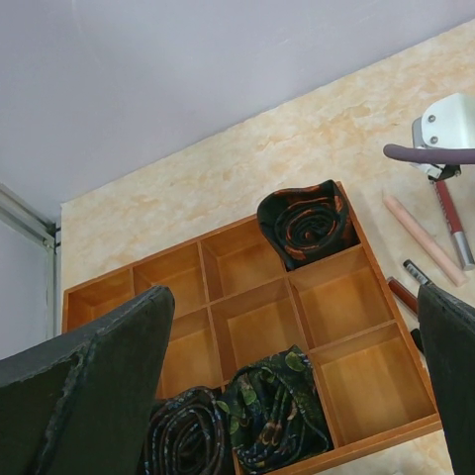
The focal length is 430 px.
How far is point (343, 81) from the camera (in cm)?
62.9
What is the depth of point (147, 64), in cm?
53.9
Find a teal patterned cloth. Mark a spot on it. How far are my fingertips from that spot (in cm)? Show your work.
Where the fingertips would meet: pixel (292, 293), depth ≈ 14.9 cm
Teal patterned cloth: pixel (269, 403), depth ≈ 34.8 cm
Ahead = object depth - fingertip depth = 34.8 - 14.9 = 19.9 cm
Right of the fingertips ≈ -1.9 cm
Down from the fingertips ≈ 11.6 cm
Total distance = √(ahead² + right² + down²) = √(19.9² + (-1.9)² + 11.6²) = 23.1 cm
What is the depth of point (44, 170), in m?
0.600
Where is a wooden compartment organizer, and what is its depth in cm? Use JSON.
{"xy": [255, 309], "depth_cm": 46.5}
